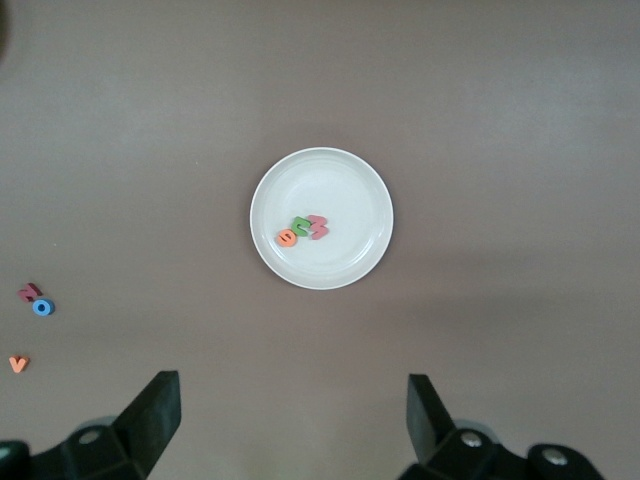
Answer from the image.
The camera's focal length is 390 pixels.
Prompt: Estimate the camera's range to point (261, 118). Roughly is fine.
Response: 53 centimetres

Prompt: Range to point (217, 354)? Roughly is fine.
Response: 59 centimetres

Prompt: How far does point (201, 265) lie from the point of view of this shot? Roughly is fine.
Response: 57 centimetres

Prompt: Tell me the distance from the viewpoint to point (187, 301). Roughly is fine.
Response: 58 centimetres

